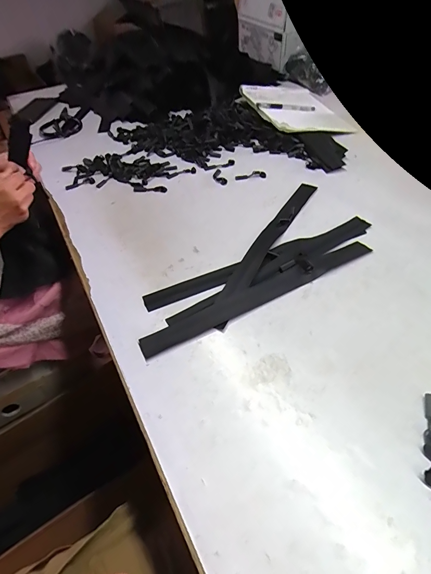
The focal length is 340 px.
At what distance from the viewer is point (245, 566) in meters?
0.273

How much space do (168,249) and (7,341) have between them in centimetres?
37.1

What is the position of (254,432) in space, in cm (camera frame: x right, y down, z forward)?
(3.9, 14.4, 34.0)

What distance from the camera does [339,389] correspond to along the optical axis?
36.6cm

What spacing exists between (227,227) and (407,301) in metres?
0.278

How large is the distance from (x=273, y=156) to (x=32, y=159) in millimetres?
459

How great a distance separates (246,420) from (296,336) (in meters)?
0.123

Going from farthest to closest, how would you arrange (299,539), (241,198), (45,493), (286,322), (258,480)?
1. (45,493)
2. (241,198)
3. (286,322)
4. (258,480)
5. (299,539)

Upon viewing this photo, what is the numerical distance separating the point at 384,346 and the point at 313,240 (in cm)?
19.3

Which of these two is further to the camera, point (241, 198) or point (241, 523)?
point (241, 198)

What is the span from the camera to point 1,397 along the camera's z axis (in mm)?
707

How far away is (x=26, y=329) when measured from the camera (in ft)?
2.114

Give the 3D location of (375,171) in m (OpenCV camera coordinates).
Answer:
(0.300, -0.217, 0.643)

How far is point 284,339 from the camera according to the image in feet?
1.365

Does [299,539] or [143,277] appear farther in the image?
[143,277]

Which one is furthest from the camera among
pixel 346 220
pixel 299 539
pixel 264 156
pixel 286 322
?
pixel 264 156

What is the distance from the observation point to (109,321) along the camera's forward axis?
451 millimetres

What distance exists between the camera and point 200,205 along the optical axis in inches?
23.78

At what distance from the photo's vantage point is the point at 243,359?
398mm

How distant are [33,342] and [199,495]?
50.9 centimetres

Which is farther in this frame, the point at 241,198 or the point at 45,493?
the point at 45,493

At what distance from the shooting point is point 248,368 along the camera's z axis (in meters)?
0.389

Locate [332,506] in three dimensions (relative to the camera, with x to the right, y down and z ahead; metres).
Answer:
(0.101, 0.190, 0.295)
